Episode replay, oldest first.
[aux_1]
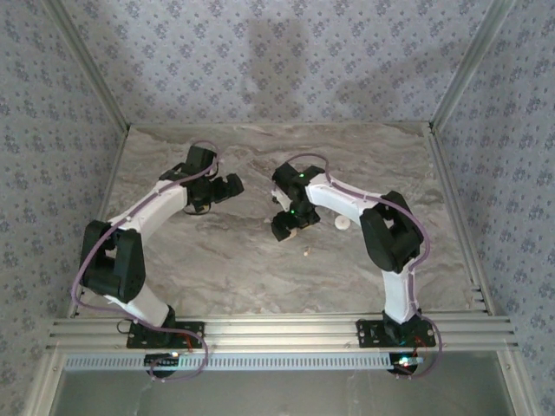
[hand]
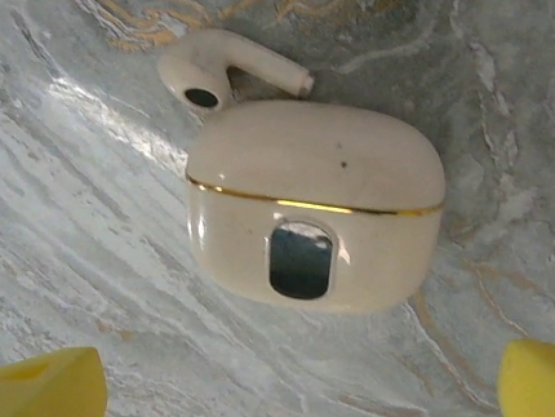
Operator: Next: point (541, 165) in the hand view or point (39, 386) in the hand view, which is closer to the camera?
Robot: point (39, 386) in the hand view
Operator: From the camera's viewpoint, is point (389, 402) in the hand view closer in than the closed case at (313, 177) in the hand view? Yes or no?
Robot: no
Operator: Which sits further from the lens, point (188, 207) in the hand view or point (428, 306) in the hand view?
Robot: point (428, 306) in the hand view
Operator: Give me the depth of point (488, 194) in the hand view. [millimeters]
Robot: about 112 mm
